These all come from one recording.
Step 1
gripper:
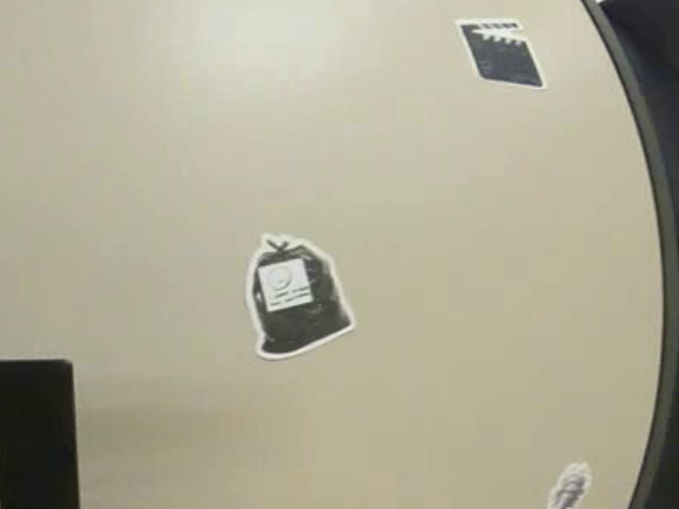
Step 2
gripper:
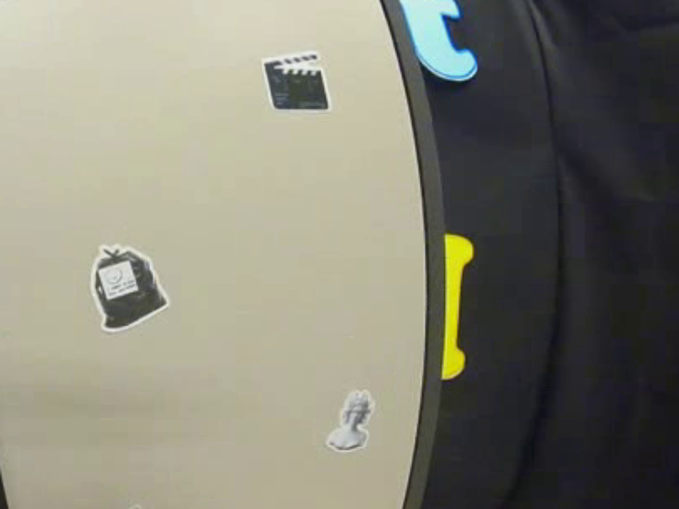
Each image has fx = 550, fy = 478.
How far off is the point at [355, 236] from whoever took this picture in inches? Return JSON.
{"value_in": 14.2}
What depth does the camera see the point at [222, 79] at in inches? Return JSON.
{"value_in": 12.1}
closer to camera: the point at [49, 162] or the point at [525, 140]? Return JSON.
{"value": "point at [49, 162]"}
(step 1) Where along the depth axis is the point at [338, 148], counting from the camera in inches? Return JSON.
{"value_in": 8.5}
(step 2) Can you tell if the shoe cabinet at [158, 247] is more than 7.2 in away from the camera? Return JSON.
{"value": true}
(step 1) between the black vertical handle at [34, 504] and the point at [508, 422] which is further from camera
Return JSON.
{"value": "point at [508, 422]"}
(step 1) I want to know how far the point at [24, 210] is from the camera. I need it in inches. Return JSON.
{"value_in": 7.1}
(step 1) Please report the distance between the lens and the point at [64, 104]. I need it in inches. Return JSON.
{"value_in": 7.5}
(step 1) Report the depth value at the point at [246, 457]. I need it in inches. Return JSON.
{"value_in": 7.6}
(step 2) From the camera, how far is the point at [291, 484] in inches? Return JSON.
{"value_in": 13.7}
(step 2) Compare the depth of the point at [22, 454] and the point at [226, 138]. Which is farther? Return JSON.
{"value": "point at [226, 138]"}
